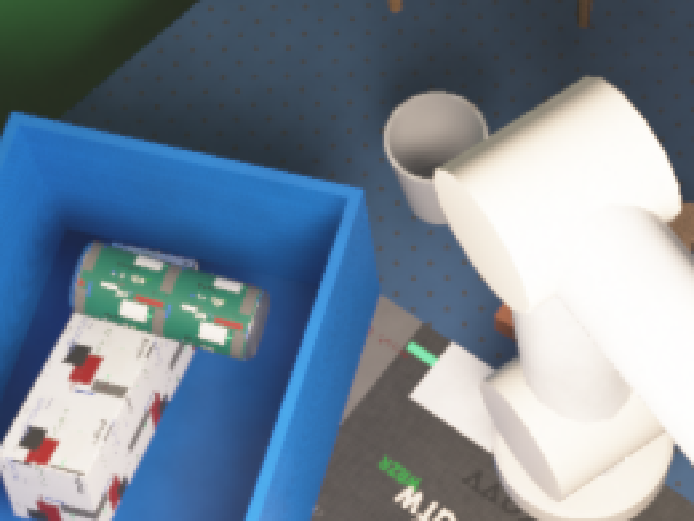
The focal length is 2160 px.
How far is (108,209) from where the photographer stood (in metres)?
1.630

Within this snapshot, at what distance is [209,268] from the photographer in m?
1.662

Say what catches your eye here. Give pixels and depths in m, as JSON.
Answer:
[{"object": "box", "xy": [89, 420], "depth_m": 1.493}, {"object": "cup", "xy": [431, 145], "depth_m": 1.664}]

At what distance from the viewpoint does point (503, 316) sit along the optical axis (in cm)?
160.2

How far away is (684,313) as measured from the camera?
1211 millimetres
